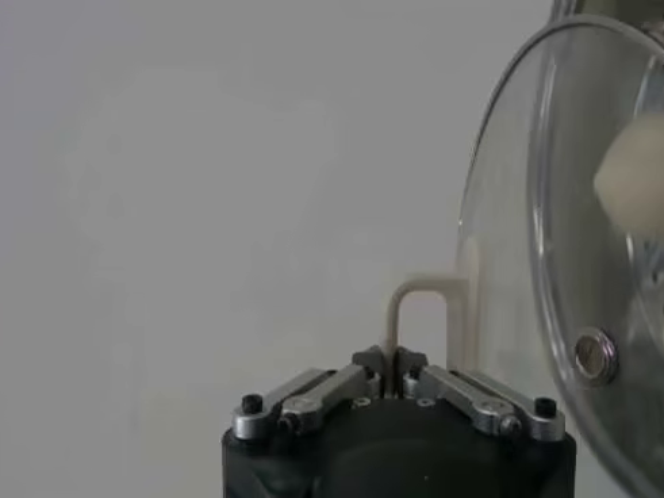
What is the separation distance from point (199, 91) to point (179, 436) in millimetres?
391

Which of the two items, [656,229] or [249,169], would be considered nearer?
[656,229]

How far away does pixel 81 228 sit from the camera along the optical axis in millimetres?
524

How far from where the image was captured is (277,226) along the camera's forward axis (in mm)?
507

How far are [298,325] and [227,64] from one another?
0.304 metres

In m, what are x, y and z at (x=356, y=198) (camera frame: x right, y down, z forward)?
(0.028, -0.057, 0.502)

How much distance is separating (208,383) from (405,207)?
0.298m

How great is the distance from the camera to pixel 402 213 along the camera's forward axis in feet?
1.642

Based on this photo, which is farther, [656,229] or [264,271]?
[264,271]

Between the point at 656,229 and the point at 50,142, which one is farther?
the point at 50,142

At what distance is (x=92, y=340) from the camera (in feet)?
1.716

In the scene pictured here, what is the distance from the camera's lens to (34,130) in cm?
52.9

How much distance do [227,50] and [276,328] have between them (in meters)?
0.317

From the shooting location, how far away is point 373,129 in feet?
1.643

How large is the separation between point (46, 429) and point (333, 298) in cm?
36.3

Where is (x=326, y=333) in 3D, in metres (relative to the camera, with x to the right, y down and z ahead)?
(-0.005, 0.095, 0.505)

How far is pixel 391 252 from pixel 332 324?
10.5cm

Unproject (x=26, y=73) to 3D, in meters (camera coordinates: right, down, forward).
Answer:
(-0.349, -0.200, 0.530)

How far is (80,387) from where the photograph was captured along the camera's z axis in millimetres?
524

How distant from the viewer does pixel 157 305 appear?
0.517 metres

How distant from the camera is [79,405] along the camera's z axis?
0.525 m
